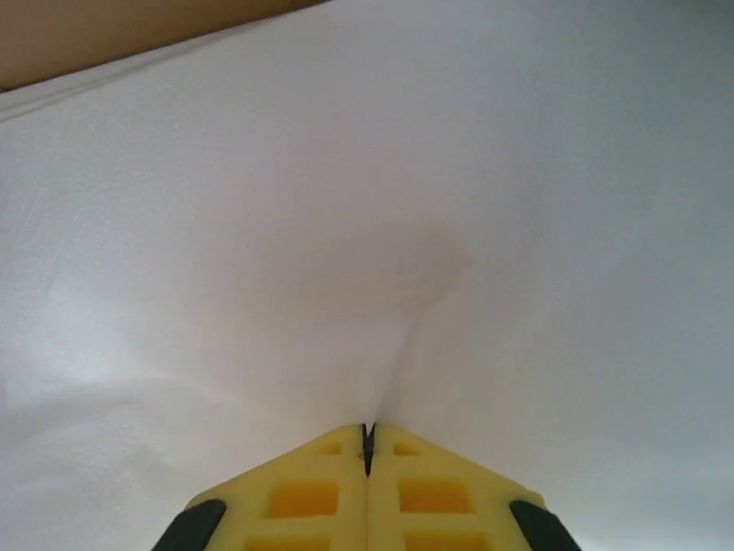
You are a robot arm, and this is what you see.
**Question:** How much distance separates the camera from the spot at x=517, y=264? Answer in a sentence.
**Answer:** The spot at x=517, y=264 appears at a camera distance of 12.3 cm.

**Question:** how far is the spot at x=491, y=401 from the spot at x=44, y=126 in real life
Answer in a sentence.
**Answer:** The 3D distance between the spot at x=44, y=126 and the spot at x=491, y=401 comes to 15.0 cm.

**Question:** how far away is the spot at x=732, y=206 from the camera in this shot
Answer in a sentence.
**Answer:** The distance from the camera to the spot at x=732, y=206 is 11.7 cm.

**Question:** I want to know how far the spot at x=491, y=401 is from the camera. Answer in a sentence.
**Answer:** The depth of the spot at x=491, y=401 is 12.7 cm.

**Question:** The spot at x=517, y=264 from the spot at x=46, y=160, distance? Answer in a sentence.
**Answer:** The actual distance between the spot at x=517, y=264 and the spot at x=46, y=160 is close to 13.8 cm.

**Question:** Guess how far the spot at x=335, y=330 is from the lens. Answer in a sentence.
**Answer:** The camera is separated from the spot at x=335, y=330 by 12.9 cm.

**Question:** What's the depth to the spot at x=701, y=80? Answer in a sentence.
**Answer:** The depth of the spot at x=701, y=80 is 11.3 cm.

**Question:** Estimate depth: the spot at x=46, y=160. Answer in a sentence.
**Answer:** Seen from the camera, the spot at x=46, y=160 lies at a depth of 12.9 cm.

